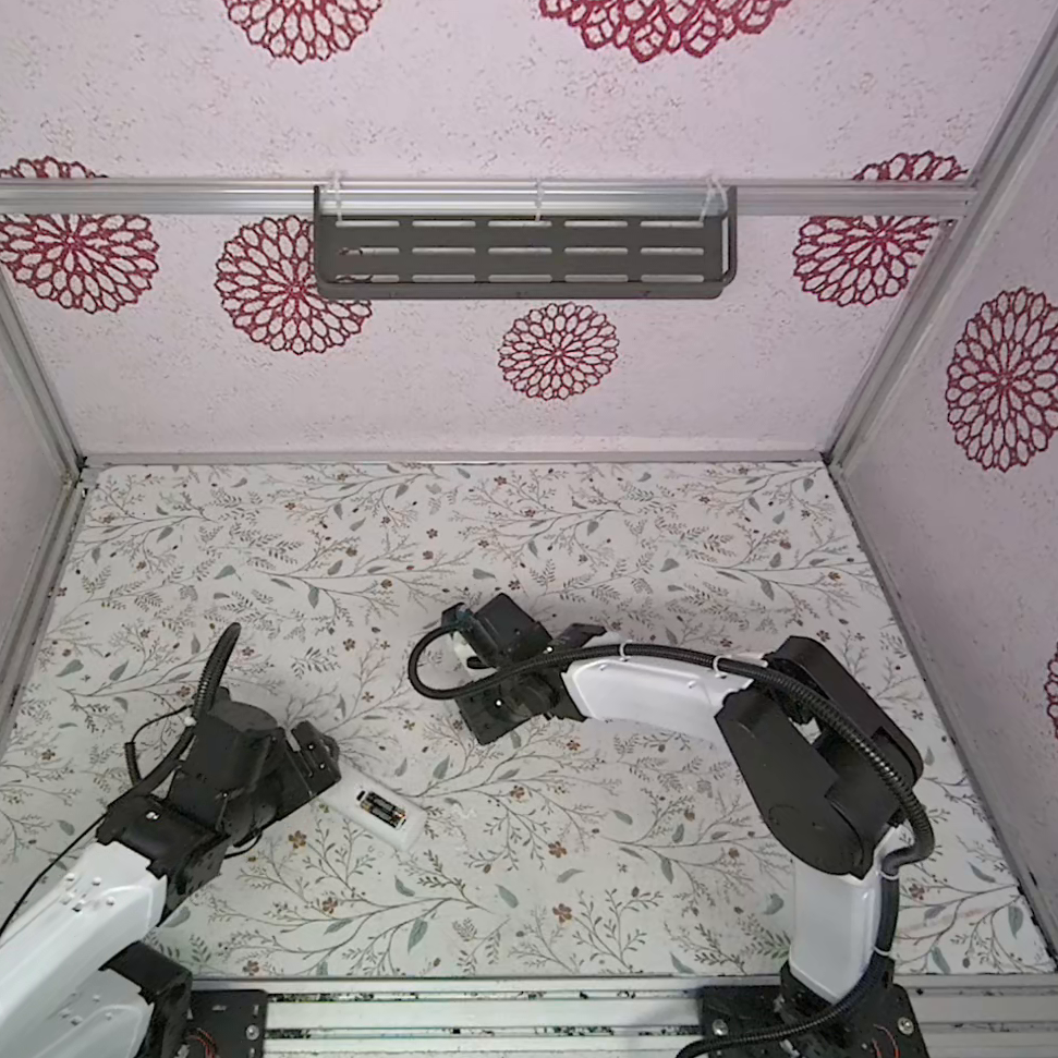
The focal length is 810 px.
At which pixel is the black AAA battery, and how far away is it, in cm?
(381, 807), 87.7 cm
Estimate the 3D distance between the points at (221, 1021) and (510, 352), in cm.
87.3
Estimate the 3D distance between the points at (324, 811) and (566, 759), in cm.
28.0
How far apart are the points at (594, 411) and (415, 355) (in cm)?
29.1
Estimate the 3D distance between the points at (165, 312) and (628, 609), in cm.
72.9
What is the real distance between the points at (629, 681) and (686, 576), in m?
0.52
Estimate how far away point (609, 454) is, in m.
1.27
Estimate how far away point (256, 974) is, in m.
0.79
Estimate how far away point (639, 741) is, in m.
0.94
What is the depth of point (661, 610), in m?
1.06
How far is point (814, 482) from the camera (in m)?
1.22
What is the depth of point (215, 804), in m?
0.65
